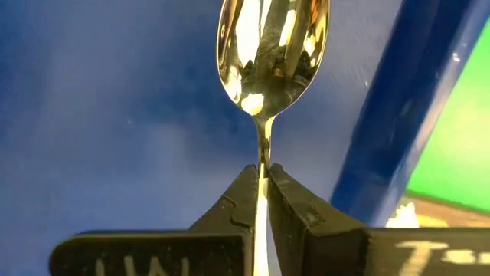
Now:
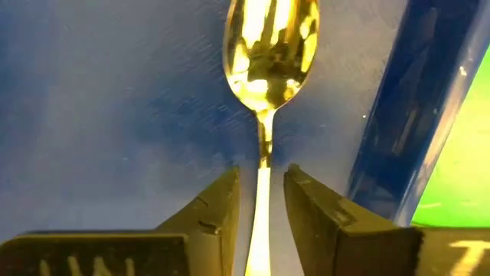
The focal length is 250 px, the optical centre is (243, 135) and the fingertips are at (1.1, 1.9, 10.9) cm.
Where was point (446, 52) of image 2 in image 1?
[442, 34]
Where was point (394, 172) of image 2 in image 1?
[383, 163]
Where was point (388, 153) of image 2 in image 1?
[378, 147]
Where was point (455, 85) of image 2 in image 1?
[447, 73]
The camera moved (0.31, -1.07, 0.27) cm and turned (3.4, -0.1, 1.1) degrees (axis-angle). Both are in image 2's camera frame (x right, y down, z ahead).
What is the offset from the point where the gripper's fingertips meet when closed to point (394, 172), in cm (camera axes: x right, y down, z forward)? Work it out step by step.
In image 1: (383, 163)
Lens distortion: small
Corrected for the turn = (383, 163) rotated by (-3.4, 0.1, -1.1) degrees = (385, 175)
Shift in x = 385 - 394 = -9 px, too small to triangulate
Depth by eye ≈ 10.7 cm
Right of the camera = (x - centre x) * depth / focal length = (394 - 243) * 10.7 / 250 = 6.5 cm
Down from the camera = (y - centre y) * depth / focal length = (172 - 135) * 10.7 / 250 = 1.6 cm
Offset = (right, down, depth) - fingertips = (6.5, 1.6, 10.7) - (1.1, 1.9, 10.9) = (5.4, -0.3, -0.2) cm
Would closing now pinch that exact spot? no
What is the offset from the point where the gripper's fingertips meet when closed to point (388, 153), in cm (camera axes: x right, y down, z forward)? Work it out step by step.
In image 1: (378, 147)
Lens distortion: small
Corrected for the turn = (378, 147) rotated by (-3.4, 0.1, -1.1) degrees = (379, 159)
Shift in x = 379 - 388 = -9 px, too small to triangulate
Depth by eye ≈ 10.9 cm
Right of the camera = (x - centre x) * depth / focal length = (388 - 243) * 10.9 / 250 = 6.3 cm
Down from the camera = (y - centre y) * depth / focal length = (153 - 135) * 10.9 / 250 = 0.8 cm
Offset = (right, down, depth) - fingertips = (6.3, 0.8, 10.9) - (1.1, 1.9, 10.9) = (5.2, -1.1, 0.0) cm
Would closing now pinch that exact spot? no
